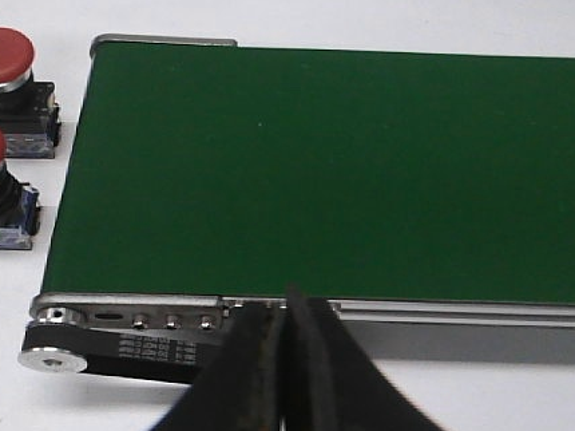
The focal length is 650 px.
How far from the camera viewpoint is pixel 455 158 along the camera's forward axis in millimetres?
329

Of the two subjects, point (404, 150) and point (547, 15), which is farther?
point (547, 15)

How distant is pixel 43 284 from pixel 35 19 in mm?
253

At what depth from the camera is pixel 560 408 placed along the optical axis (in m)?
0.34

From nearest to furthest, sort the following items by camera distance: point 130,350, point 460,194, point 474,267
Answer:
point 130,350, point 474,267, point 460,194

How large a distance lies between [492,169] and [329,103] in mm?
89

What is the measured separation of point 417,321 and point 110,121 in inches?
7.03

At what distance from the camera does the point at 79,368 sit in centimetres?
28.1

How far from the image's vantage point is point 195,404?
8.0cm

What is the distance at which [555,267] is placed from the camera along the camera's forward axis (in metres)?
0.30

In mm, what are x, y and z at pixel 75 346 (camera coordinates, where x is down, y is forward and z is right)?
(53, 268, -86)

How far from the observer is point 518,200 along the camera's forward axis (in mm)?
318

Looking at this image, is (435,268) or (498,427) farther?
(498,427)

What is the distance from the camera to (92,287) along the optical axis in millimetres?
281

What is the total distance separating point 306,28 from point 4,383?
301mm

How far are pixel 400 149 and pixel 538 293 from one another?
94 millimetres

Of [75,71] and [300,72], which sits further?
[75,71]

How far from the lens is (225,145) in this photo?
326 millimetres

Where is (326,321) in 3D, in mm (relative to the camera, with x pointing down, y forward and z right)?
(17, 106, 6)

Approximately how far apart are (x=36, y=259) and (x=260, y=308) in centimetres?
28.1

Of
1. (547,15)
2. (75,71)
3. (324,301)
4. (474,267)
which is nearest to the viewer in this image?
(324,301)

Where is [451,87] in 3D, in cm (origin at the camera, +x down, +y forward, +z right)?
(-6.9, 35.3, 8.8)

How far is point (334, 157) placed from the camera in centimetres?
32.6
